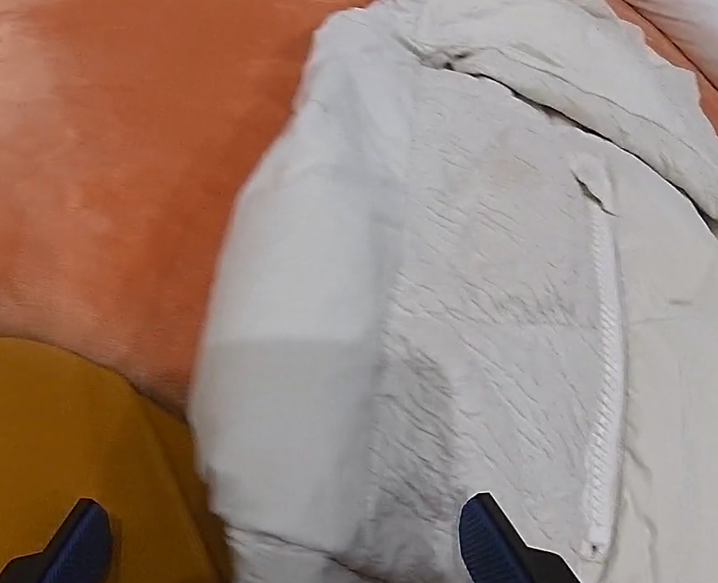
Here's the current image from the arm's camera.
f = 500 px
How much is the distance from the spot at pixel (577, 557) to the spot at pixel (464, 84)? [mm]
Just about 242 millimeters.
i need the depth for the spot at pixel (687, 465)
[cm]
It's 17.9 centimeters away.
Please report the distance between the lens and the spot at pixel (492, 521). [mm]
It's about 96 millimeters away.
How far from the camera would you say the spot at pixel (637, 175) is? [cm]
The spot at pixel (637, 175) sits about 26.7 centimeters away.
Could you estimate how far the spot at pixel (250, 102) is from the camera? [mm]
Close to 246 millimeters.
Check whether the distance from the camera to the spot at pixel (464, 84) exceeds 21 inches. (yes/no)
no
